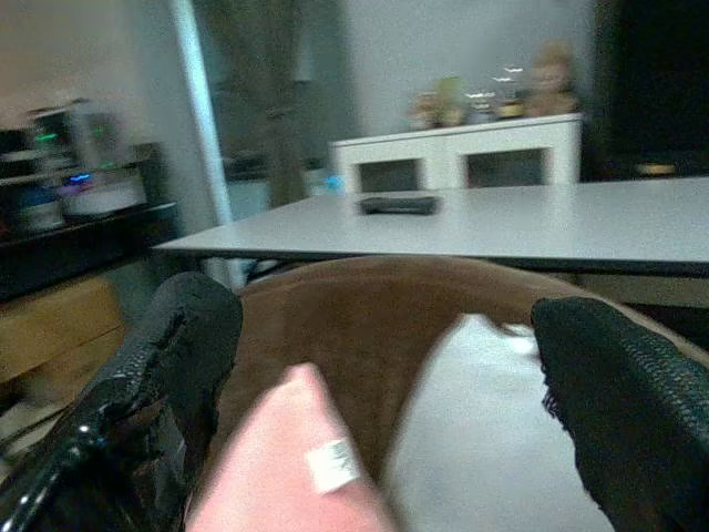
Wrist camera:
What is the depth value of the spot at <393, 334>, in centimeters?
56.0 centimeters.
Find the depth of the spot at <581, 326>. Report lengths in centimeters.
8.4 centimeters.
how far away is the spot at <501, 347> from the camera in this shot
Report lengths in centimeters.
36.6 centimeters.
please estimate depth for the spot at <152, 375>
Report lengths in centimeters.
6.6 centimeters.
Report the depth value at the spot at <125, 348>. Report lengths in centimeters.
6.8 centimeters.
